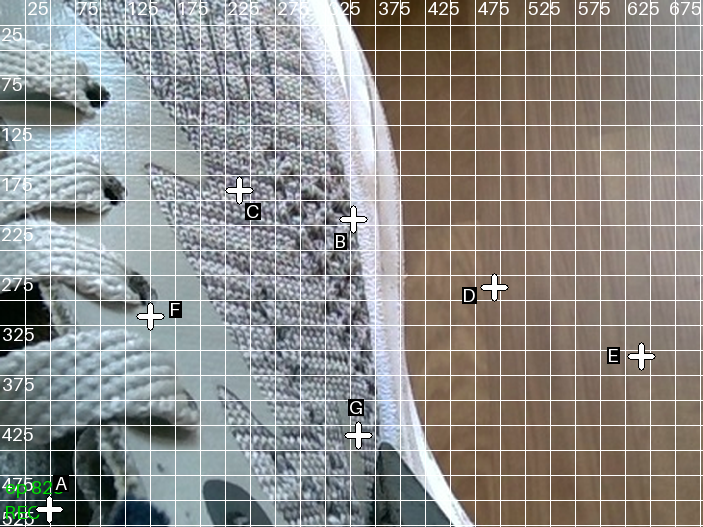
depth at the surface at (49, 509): 64 mm.
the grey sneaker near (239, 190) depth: 88 mm.
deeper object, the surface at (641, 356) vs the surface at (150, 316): The surface at (641, 356).
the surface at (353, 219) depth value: 103 mm.
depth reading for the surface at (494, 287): 595 mm.
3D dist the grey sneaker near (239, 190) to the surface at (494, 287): 527 mm.
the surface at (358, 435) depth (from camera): 85 mm.
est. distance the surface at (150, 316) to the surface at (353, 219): 43 mm.
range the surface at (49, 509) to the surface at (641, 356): 528 mm.
